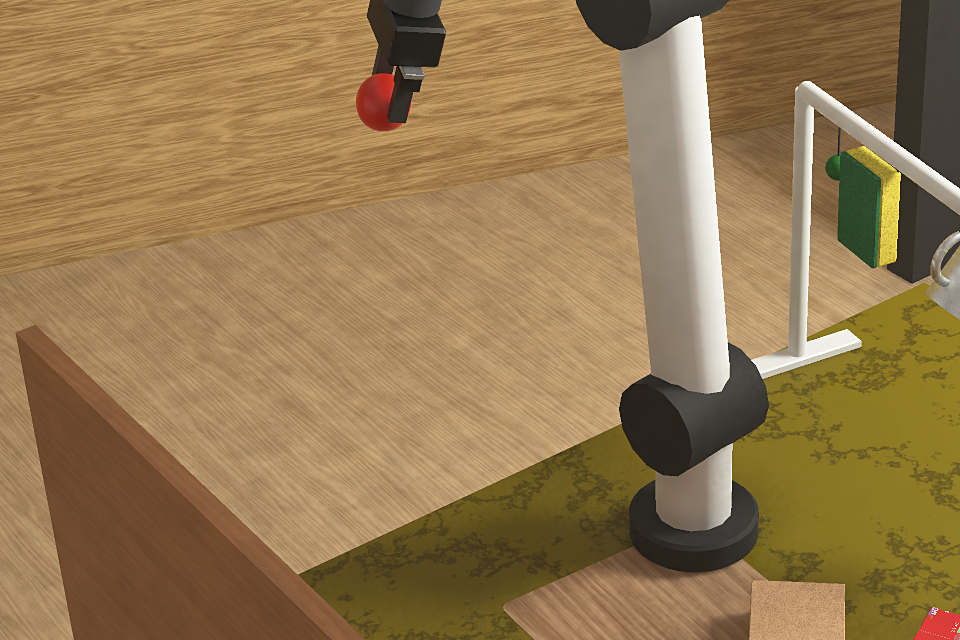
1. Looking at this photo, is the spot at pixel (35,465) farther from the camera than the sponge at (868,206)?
Yes.
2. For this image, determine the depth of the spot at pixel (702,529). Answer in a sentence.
The camera is separated from the spot at pixel (702,529) by 2.38 m.
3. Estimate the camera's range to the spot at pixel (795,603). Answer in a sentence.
The camera sees the spot at pixel (795,603) at a depth of 2.26 m.
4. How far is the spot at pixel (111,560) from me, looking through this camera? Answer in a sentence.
The spot at pixel (111,560) sits 2.08 m from the camera.
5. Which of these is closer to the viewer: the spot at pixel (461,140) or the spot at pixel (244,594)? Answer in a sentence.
Out of the spot at pixel (461,140) and the spot at pixel (244,594), closest to the camera is the spot at pixel (244,594).
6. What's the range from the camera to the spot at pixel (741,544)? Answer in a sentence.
The camera sees the spot at pixel (741,544) at a depth of 2.37 m.
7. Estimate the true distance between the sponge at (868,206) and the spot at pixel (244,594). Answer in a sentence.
From the sponge at (868,206) to the spot at pixel (244,594) it is 0.89 m.
